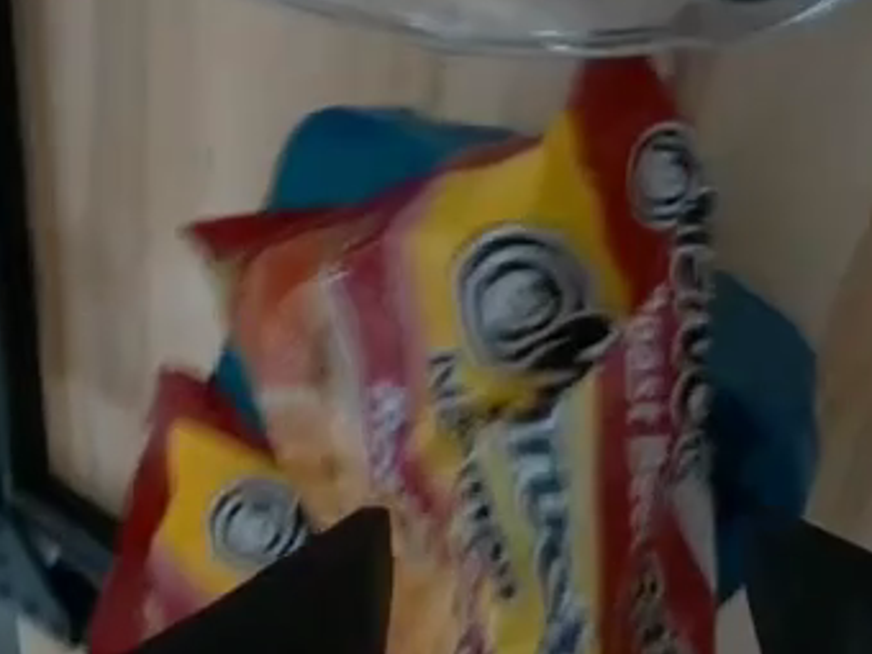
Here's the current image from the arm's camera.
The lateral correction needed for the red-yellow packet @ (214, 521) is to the left.
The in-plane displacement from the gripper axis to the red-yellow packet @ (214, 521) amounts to 8 cm to the left and 3 cm down.
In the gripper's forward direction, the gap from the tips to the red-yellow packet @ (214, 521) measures 7 cm.
